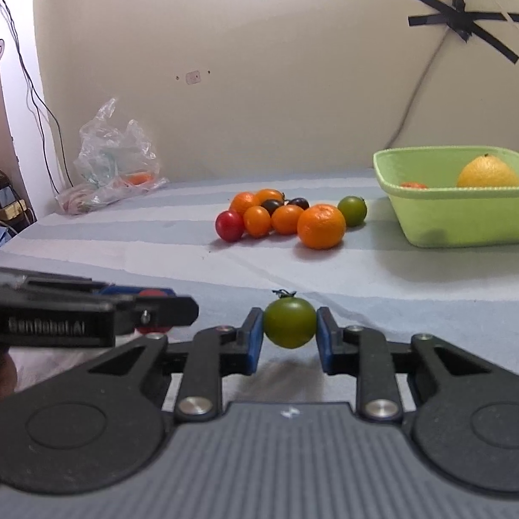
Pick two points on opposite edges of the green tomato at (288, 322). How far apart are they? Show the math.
Real size ≈ 2.3 cm
Endpoints: (277, 345), (302, 298)
Apparent size = √((302 - 277)² + (345 - 298)²) = 53 px
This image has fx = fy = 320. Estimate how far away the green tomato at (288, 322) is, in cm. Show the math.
Depth = focal length × real size / apparent size = 320 × 2.3 / 53 = 13.9 cm
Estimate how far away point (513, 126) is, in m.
0.412
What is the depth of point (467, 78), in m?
0.406
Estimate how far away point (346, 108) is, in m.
0.480
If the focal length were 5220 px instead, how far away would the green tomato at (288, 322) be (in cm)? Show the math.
Depth = focal length × real size / apparent size = 5220 × 2.3 / 53 = 226.5 cm
